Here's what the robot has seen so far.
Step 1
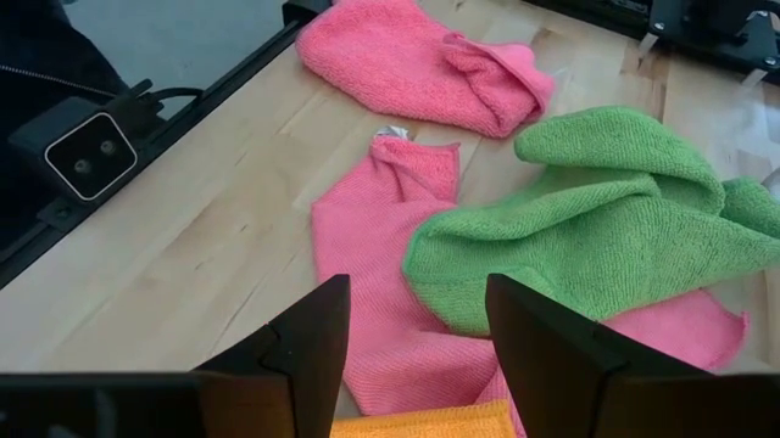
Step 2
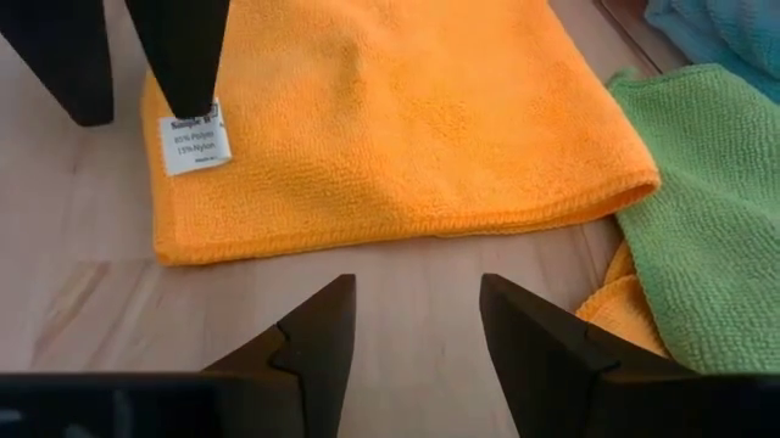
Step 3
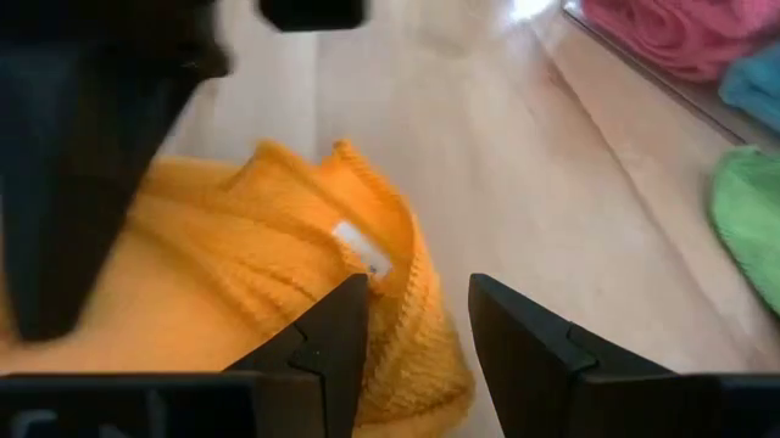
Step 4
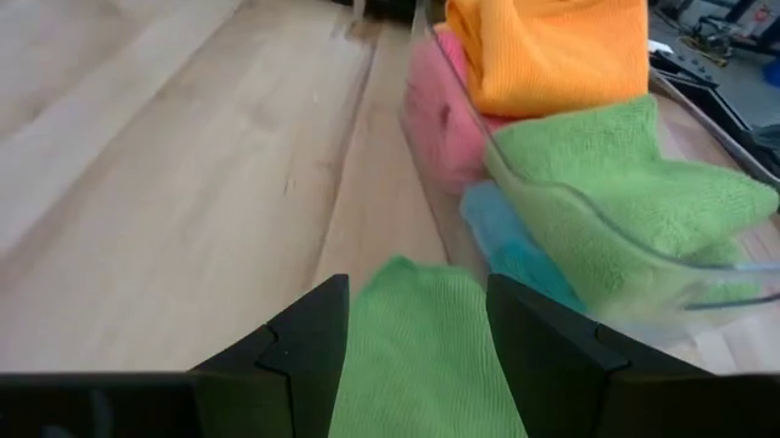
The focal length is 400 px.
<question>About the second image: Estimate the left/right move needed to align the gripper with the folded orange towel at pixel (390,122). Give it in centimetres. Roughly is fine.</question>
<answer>1 cm left</answer>
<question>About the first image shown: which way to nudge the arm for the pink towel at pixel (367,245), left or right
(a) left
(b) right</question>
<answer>(a)</answer>
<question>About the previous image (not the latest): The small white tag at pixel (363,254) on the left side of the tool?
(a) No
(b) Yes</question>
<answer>(b)</answer>
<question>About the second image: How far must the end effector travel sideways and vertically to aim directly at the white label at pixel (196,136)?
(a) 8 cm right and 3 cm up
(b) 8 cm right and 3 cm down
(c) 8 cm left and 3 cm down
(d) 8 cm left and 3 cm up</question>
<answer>(d)</answer>
